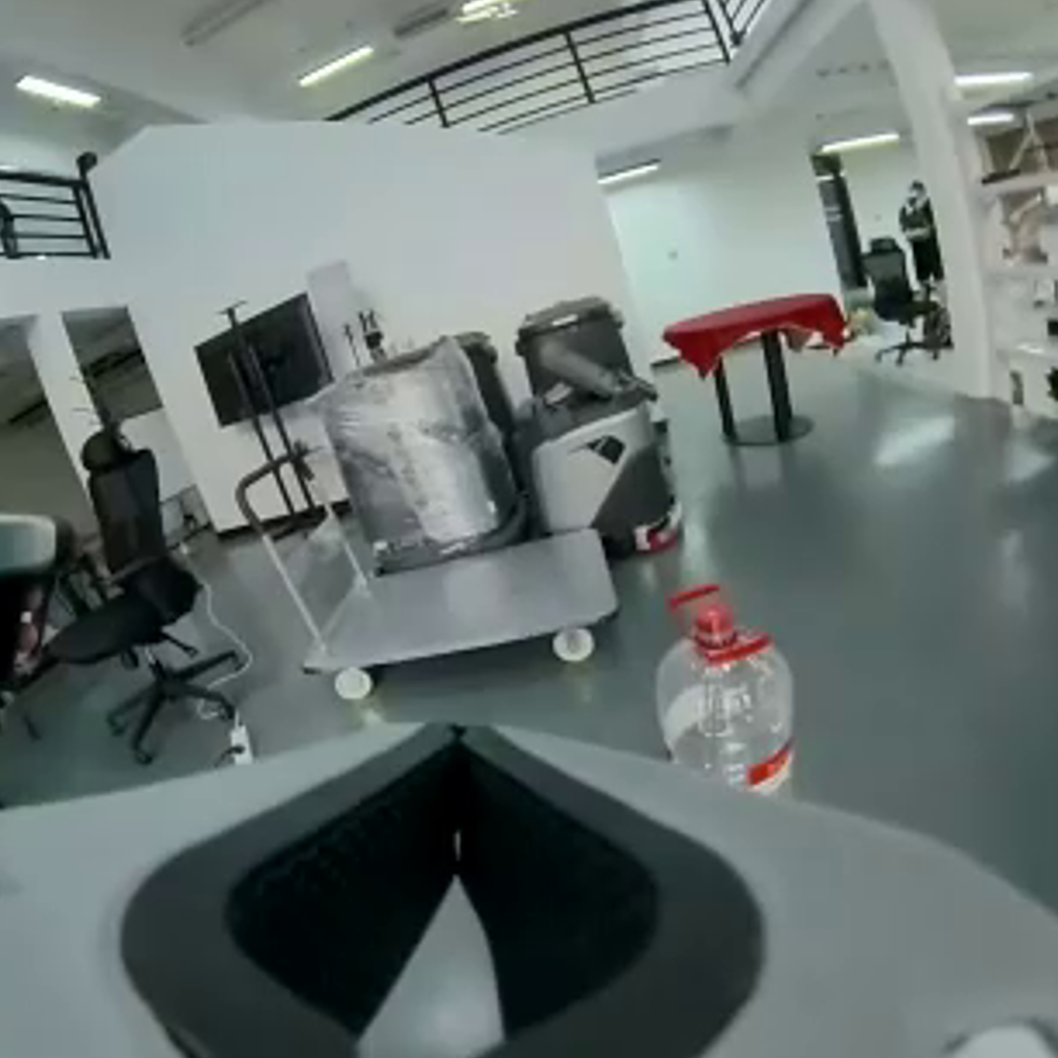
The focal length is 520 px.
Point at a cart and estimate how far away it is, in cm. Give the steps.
Pixel: (368, 624)
Edges: (274, 566), (593, 646)
Size in pixels = √((593 − 274)² + (646 − 566)²) = 329 px
Real size ≈ 110.2 cm
Depth = focal length × real size / size in pixels = 520 × 110.2 / 329 = 174.2 cm
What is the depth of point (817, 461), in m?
2.37
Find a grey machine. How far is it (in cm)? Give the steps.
Pixel: (589, 444)
Edges: (513, 444), (652, 417)
Size in pixels = √((652 − 513)² + (444 − 417)²) = 142 px
Real size ≈ 56.1 cm
Depth = focal length × real size / size in pixels = 520 × 56.1 / 142 = 205.4 cm
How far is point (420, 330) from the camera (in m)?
3.60
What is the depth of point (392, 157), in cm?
327.1
